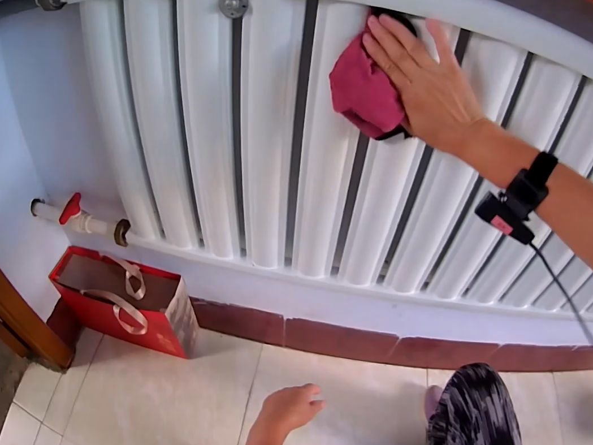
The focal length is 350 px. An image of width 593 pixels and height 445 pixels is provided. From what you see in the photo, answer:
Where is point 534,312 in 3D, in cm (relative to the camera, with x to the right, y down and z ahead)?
(49.0, 19.4, 58.5)

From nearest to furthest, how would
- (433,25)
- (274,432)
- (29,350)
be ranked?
1. (433,25)
2. (274,432)
3. (29,350)

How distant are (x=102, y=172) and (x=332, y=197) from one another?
439 millimetres

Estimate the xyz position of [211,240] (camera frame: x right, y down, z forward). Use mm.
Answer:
(-156, 34, 626)

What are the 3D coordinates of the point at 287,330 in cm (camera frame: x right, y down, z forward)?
(-2.9, 29.2, 91.8)

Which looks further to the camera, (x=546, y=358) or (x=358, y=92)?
(x=546, y=358)

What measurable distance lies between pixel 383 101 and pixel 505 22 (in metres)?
0.175

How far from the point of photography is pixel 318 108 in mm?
404

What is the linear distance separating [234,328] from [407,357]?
506 millimetres

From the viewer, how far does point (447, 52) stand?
29.4 cm

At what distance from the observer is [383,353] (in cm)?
89.6

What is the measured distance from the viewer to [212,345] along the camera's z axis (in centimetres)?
96.9

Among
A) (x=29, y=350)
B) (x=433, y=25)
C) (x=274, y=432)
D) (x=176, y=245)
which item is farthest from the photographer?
(x=29, y=350)

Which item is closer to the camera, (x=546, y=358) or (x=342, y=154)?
(x=342, y=154)

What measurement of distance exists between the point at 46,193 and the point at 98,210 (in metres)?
0.183

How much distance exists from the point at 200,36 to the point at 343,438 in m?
0.921

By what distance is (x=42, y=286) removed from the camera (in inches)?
29.07

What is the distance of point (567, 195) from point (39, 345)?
3.936 ft

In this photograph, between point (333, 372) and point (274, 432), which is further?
point (333, 372)

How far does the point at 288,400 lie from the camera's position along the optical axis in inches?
16.92

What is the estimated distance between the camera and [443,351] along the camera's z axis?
875 millimetres

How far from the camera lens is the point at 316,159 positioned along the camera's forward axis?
461 mm

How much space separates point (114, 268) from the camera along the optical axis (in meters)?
0.828
